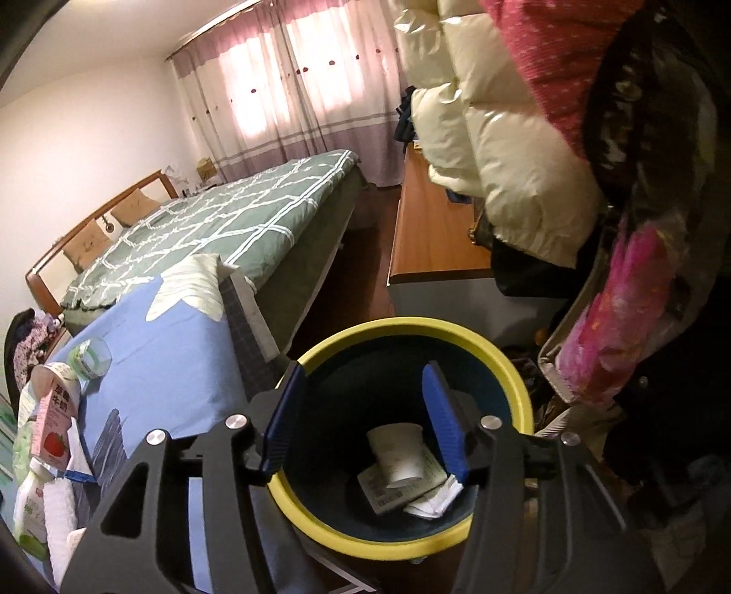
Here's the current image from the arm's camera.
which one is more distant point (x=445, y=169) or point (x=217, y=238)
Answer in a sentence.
Comparing how far point (x=445, y=169) and point (x=217, y=238) are from the camera, the farther is point (x=217, y=238).
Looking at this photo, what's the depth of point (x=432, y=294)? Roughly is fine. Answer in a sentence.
Relative to the camera, point (x=432, y=294) sits at a depth of 23 in.
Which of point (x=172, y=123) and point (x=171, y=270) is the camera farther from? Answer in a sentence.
Looking at point (x=172, y=123) and point (x=171, y=270), the one further back is point (x=172, y=123).
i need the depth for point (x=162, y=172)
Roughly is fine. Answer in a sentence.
The estimated depth of point (x=162, y=172) from the camera is 92 in.
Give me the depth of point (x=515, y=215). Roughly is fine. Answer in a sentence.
The camera sees point (x=515, y=215) at a depth of 7 in.
